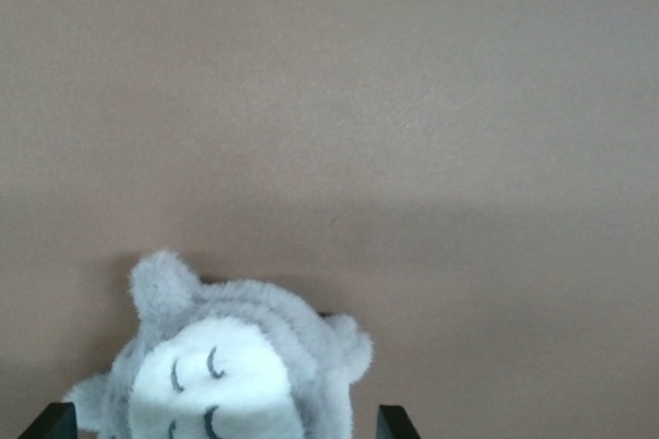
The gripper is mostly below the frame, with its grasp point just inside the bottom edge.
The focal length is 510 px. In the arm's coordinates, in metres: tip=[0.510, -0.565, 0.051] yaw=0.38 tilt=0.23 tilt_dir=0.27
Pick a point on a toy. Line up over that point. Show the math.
Toy: pixel (218, 427)
Where the gripper would land: (226, 434)
Error right in the image ≈ -0.004 m
Error up in the image ≈ 0.010 m
Image right, in the arm's axes = (cos(yaw), sin(yaw)) = (cos(0.38), sin(0.38)) = (0.929, 0.371)
Image up, in the arm's axes = (-sin(yaw), cos(yaw)) = (-0.371, 0.929)
Move = error right × image right + error up × image up = -0.004 × (0.929, 0.371) + 0.010 × (-0.371, 0.929) = (-0.007, 0.008) m
Target = tip + move = (0.510, -0.565) + (-0.007, 0.008) = (0.503, -0.557) m
Length of the move = √((-0.007)² + 0.008²) = 0.011 m
Lined up before moving (within 0.02 m)? 0.011 < 0.02, so yes
